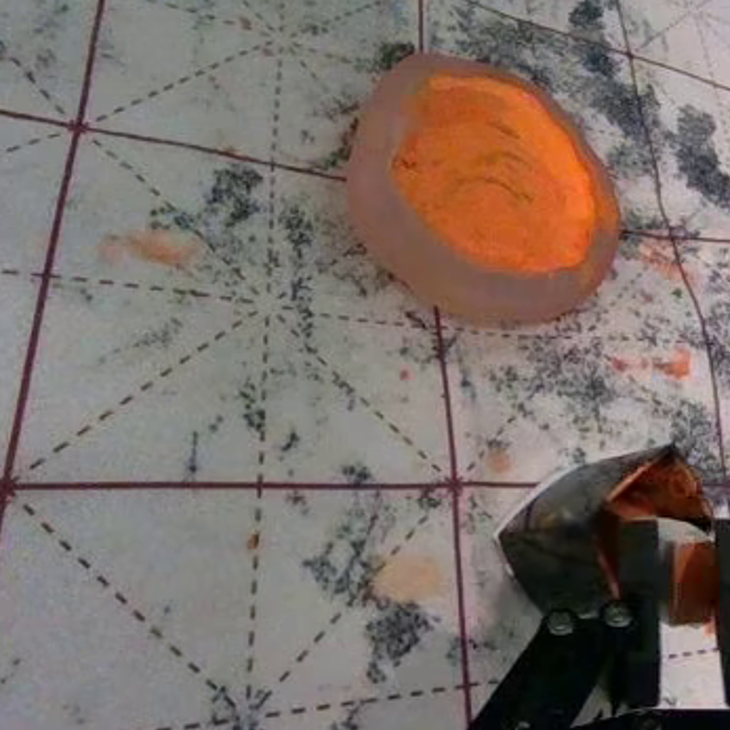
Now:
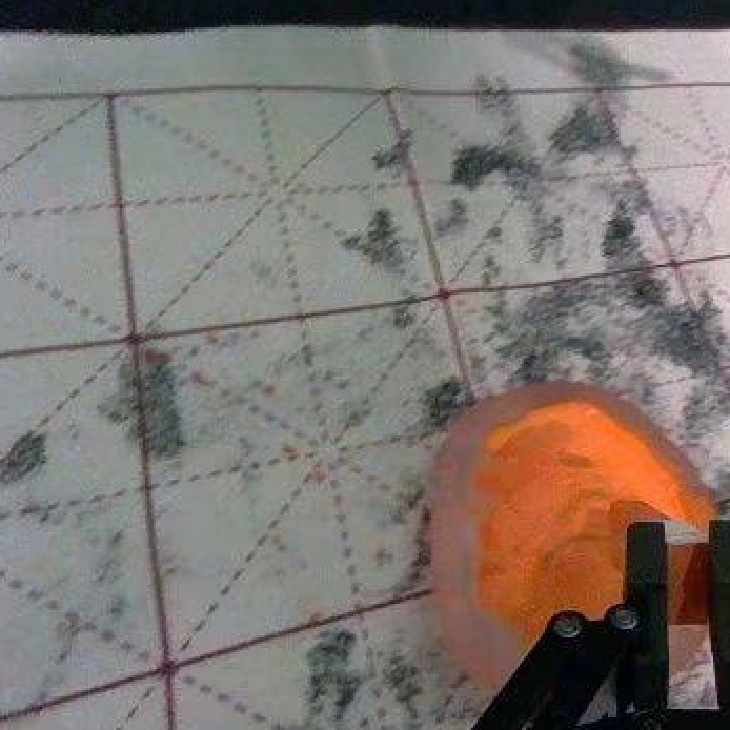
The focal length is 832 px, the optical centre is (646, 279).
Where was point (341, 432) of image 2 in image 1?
[297, 32]
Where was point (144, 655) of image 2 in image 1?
[59, 108]
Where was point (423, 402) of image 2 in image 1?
[378, 48]
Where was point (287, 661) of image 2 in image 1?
[193, 168]
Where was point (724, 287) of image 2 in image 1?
[668, 90]
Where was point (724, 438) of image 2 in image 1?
[639, 190]
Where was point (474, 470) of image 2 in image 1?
[414, 92]
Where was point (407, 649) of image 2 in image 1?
[307, 208]
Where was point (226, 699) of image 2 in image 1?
[127, 167]
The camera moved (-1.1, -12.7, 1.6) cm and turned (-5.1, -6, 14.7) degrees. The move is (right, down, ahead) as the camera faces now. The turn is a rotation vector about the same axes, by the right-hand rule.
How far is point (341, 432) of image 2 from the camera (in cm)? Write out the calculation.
Same point in image 1: (297, 32)
Lens distortion: small
With the camera's turn undone = (297, 32) rotated by (5.1, 6, -14.7) degrees = (328, 47)
Shift in y = 47 - 432 = -385 px
Pixels from centre = 47 - 279 = -232 px
Depth = (focal length · move down - pixels from centre · move ahead) / shift = (832 · (-12.7) - (-232) · 1.6) / (-385) = (-10566.4 - (-371.2)) / (-385) = -10195.2 / (-385) = 26.5 cm
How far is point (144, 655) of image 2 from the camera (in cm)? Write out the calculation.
Same point in image 1: (59, 108)
Lens distortion: too large to triangulate
Depth by eye ≈ 21.6 cm
